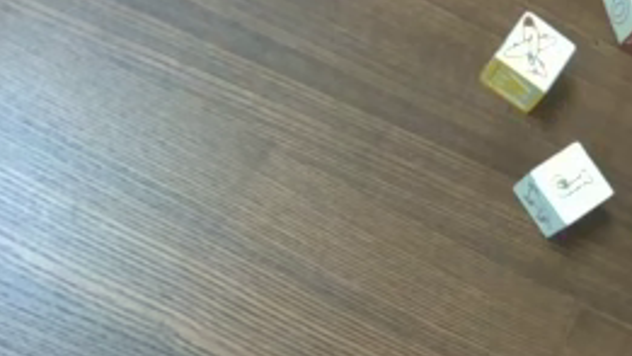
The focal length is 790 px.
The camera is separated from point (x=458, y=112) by 0.384 meters.
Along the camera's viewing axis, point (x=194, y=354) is 0.346 meters out.
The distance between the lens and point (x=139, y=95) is 0.377 meters.
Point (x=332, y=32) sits 0.391 meters from the camera.
